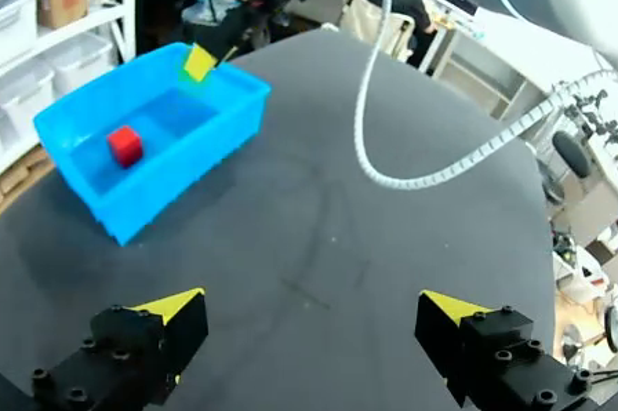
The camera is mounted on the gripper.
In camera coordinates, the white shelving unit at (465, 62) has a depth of 94.8 inches.
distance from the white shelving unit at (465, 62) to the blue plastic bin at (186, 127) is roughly 114.6 inches
